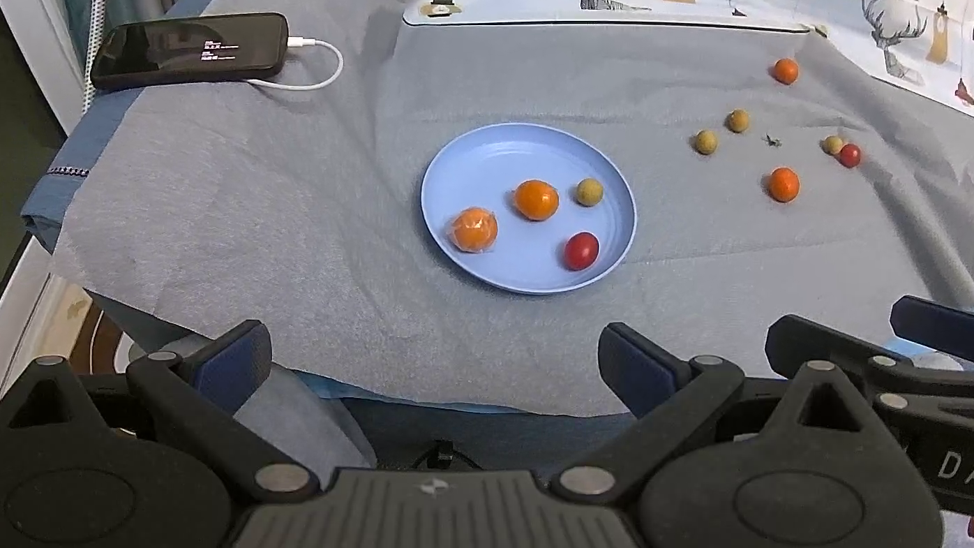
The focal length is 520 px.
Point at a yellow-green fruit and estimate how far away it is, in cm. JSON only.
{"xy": [589, 193], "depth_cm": 47.8}
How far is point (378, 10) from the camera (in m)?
0.551
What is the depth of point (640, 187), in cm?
51.1
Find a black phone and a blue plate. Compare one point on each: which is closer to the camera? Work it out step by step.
Black phone: pixel (209, 48), depth ≈ 37.1 cm
Blue plate: pixel (481, 167), depth ≈ 51.2 cm
Compare the depths: 37.1 < 51.2
Answer: black phone
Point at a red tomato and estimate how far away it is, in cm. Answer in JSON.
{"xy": [582, 250], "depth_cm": 43.2}
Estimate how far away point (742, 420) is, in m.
0.080
